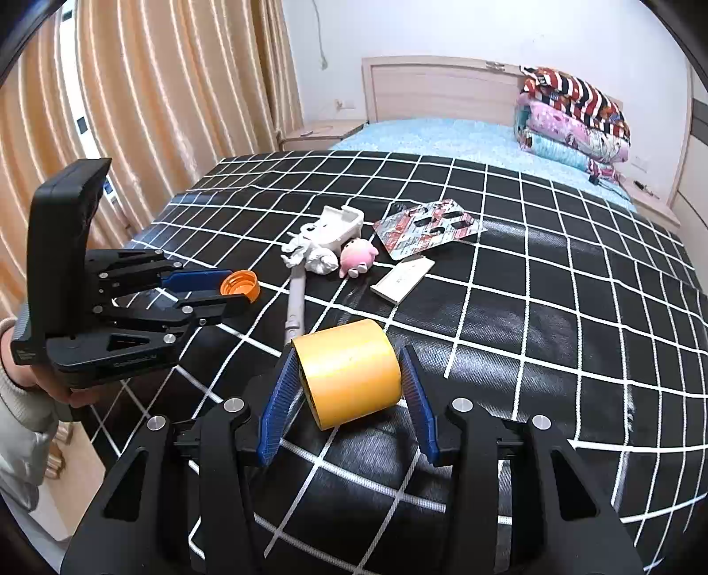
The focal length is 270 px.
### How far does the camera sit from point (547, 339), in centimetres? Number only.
15.2

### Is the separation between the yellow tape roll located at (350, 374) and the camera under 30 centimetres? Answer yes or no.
yes

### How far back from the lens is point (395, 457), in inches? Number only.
4.9

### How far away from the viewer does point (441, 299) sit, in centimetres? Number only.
19.1

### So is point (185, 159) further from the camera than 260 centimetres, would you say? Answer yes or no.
no

